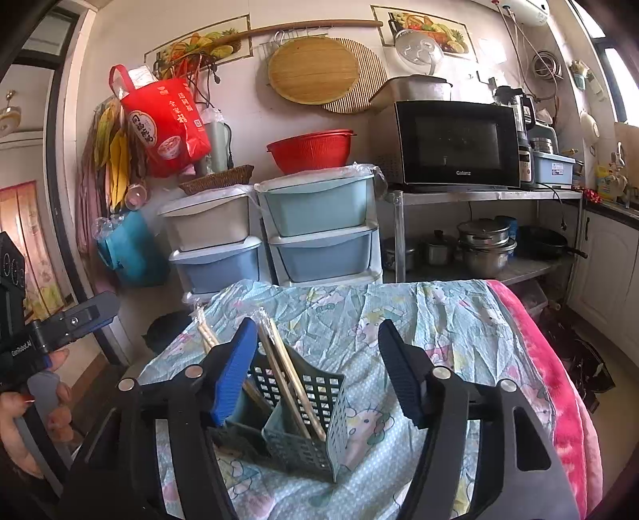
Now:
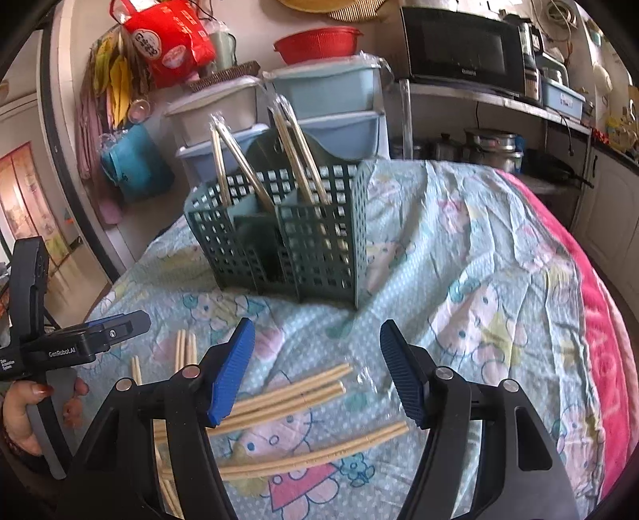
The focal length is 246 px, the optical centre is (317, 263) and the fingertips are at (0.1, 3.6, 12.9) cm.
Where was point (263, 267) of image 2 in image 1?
[254, 448]
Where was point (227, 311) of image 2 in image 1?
[225, 471]
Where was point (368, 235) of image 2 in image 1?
[352, 403]
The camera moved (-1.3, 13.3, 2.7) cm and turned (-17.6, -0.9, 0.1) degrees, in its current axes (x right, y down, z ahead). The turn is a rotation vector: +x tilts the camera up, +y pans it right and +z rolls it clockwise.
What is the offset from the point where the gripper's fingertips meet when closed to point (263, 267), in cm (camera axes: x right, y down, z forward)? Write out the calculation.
Same point in image 1: (254, 448)
Lens distortion: too large to triangulate
Estimated depth ≈ 24.4 cm
Right of the camera = (x - centre x) * depth / focal length = (263 - 317) * 24.4 / 246 = -5.4 cm
Down from the camera = (y - centre y) * depth / focal length = (267 - 263) * 24.4 / 246 = 0.4 cm
From the fingertips = (right, down, depth) - fingertips = (-5.4, 0.4, 24.4) - (0.1, 3.6, 12.9) = (-5.5, -3.2, 11.5) cm
Would closing now pinch that exact spot? no
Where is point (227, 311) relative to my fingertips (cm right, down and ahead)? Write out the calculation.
Same point in image 1: (225, 471)
Lens distortion: too large to triangulate
Estimated depth ≈ 25.1 cm
Right of the camera ≈ -9.7 cm
Down from the camera ≈ 5.3 cm
From the fingertips = (right, down, depth) - fingertips = (-9.7, 5.3, 25.1) - (0.1, 3.6, 12.9) = (-9.8, 1.7, 12.2) cm
Would closing now pinch that exact spot? no
